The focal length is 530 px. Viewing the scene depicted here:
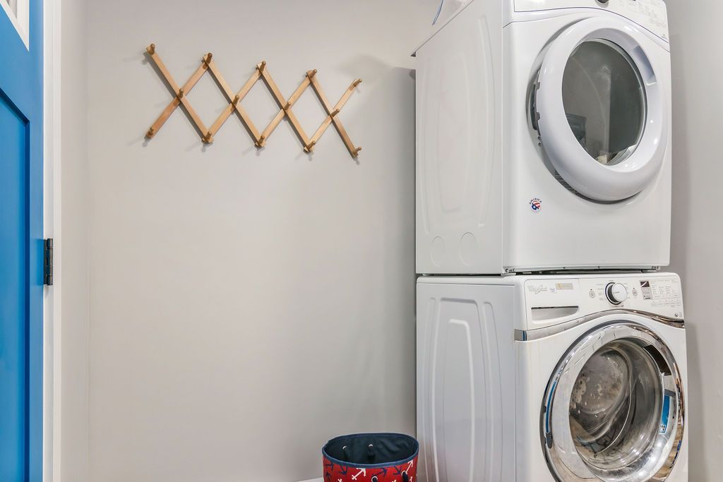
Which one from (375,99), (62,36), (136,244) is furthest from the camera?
(375,99)

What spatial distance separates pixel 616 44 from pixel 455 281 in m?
0.88

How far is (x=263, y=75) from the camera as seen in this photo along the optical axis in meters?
1.89

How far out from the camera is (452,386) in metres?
1.69

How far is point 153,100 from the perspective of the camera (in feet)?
5.74

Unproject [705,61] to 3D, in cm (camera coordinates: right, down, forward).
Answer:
(116, -60, 178)

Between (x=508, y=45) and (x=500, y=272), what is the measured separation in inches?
25.3

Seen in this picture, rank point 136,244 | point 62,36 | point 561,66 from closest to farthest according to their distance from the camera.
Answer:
point 62,36 < point 561,66 < point 136,244

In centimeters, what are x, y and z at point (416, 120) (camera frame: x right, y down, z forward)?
(21, -47, 207)

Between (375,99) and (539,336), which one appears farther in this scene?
(375,99)

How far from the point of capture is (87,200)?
1.66 metres

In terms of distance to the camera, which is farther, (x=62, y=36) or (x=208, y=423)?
(x=208, y=423)

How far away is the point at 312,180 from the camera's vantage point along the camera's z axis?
1.98m

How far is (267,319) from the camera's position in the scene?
6.20 ft

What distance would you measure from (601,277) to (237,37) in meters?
1.44

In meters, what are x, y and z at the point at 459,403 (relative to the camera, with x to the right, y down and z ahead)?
(0.30, 0.51, 1.65)

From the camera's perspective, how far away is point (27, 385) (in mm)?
896

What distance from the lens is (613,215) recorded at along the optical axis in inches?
62.6

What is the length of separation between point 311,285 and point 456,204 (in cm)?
62

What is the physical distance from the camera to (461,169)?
5.62 ft

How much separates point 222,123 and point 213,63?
21cm

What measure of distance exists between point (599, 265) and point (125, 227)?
1482mm

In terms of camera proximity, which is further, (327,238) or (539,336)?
(327,238)
